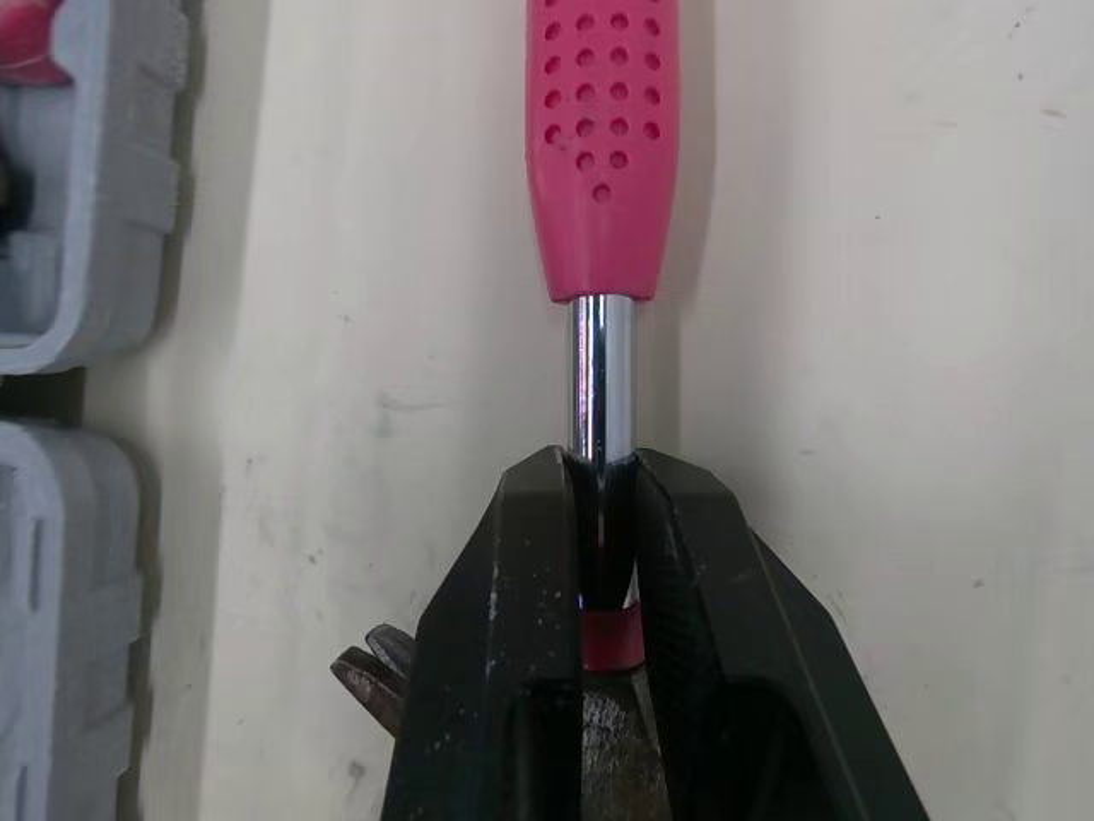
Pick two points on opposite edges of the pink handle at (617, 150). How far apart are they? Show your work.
Real size ≈ 2.1 cm
Edges: (527, 150), (677, 150)
Size in the image = 677 − 527 = 150 px
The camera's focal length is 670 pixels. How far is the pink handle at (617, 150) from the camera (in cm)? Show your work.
Depth = focal length × real size / size in the image = 670 × 2.1 / 150 = 9.4 cm
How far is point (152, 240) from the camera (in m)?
0.118
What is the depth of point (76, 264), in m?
0.107
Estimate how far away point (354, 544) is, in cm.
11.6
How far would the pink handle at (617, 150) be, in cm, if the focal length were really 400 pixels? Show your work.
Depth = focal length × real size / size in the image = 400 × 2.1 / 150 = 5.6 cm
